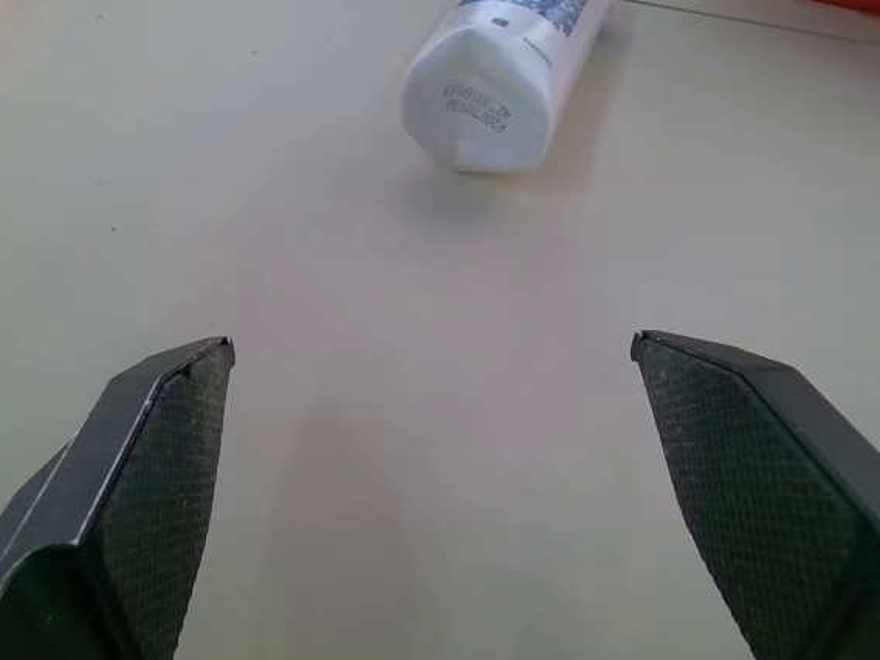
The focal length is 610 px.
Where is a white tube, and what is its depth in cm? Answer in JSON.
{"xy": [512, 58], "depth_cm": 16.0}
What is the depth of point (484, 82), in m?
0.164
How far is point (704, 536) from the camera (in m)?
0.079
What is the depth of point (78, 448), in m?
0.063
